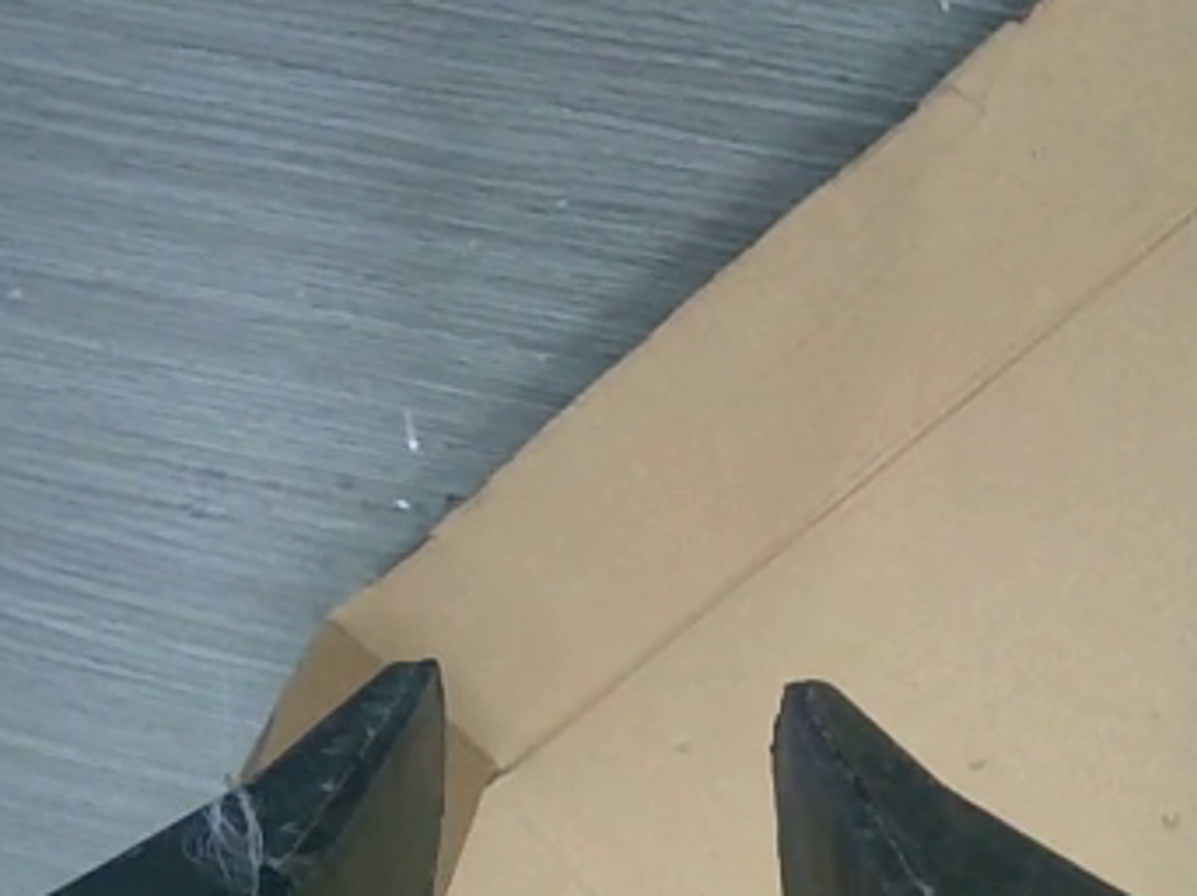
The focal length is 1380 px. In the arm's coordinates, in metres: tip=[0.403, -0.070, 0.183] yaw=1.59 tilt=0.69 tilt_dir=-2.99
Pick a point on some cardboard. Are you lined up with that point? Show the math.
Cardboard: at (1184, 432)
Spot straight below the gripper: (683, 458)
Gap right in the picture ≈ 0.109 m
Gap up in the picture ≈ 0.009 m
Picture right, in the arm's axes = (cos(yaw), sin(yaw)) = (cos(1.59), sin(1.59)) = (-0.019, 1.000)
Picture up, in the arm's axes = (-sin(yaw), cos(yaw)) = (-1.000, -0.019)
Move = gap right × picture right + gap up × picture up = 0.109 × (-0.019, 1.000) + 0.009 × (-1.000, -0.019) = (-0.011, 0.109) m
New position = tip + move = (0.403, -0.070) + (-0.011, 0.109) = (0.392, 0.039) m
Length of the move = √((-0.011)² + 0.109²) = 0.110 m
Lined up (within 0.02 m)? 0.110 ≥ 0.02, so no
